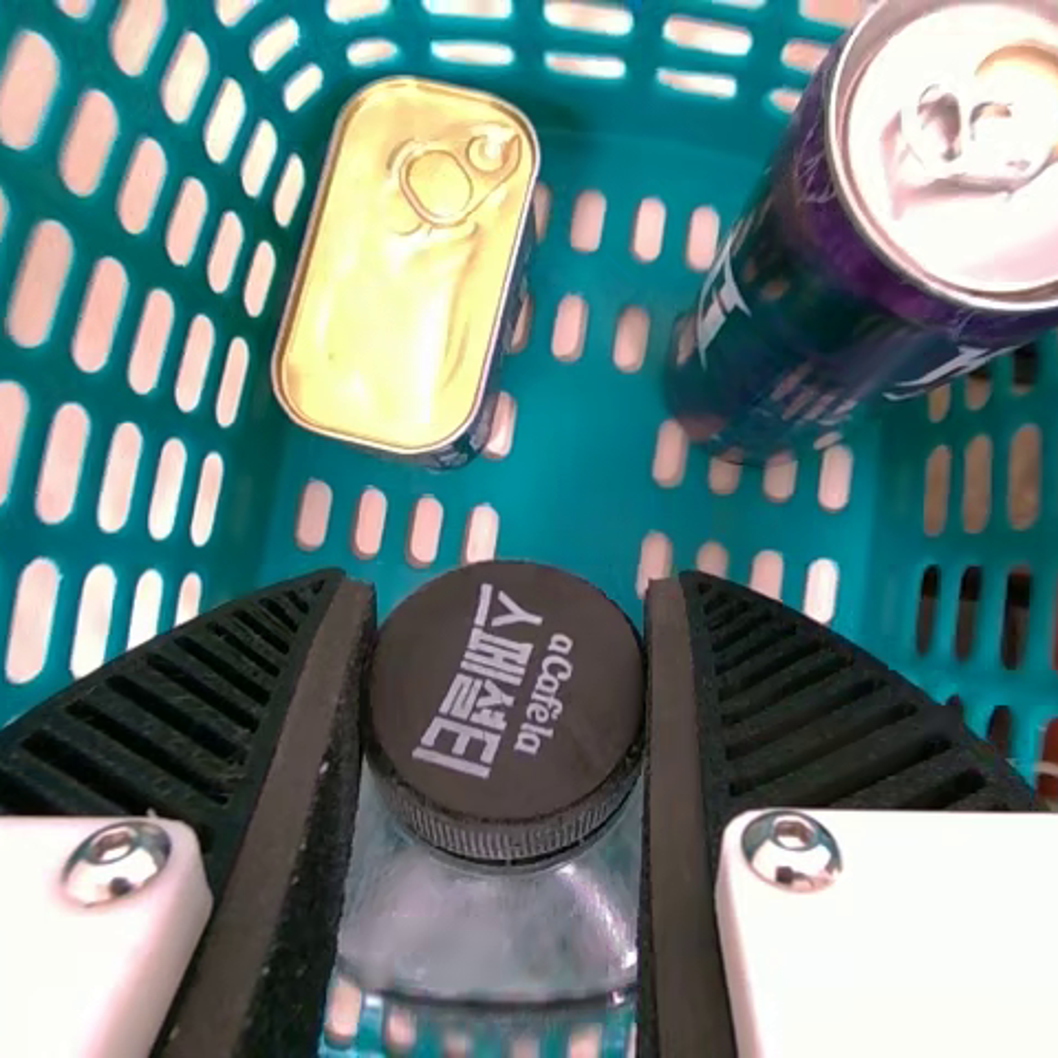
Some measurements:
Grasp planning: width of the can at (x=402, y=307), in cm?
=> 6
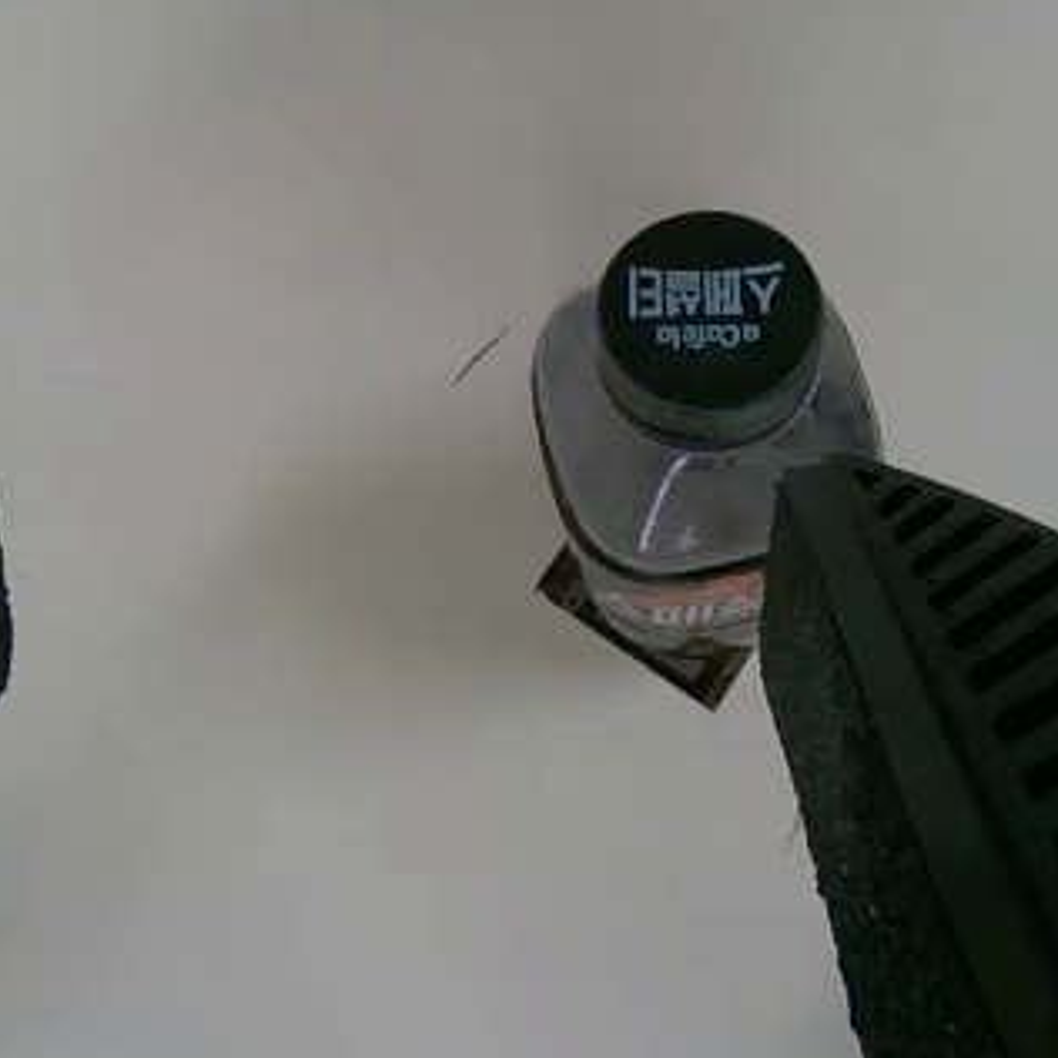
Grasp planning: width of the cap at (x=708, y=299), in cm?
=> 4
